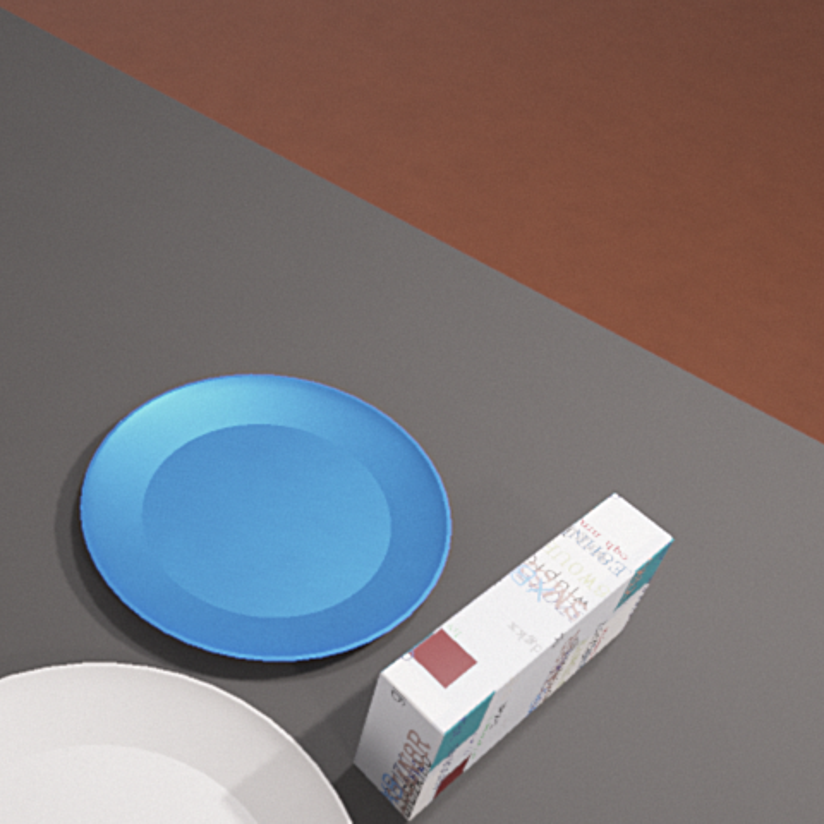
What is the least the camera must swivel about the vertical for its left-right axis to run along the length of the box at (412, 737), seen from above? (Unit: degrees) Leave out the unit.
46
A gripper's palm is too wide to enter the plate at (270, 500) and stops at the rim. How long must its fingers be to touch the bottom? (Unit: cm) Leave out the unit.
1
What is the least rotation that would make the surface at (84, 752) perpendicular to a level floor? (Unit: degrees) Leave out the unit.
88
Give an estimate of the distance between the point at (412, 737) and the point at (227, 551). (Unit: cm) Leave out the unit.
16
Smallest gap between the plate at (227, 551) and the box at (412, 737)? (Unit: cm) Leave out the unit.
3
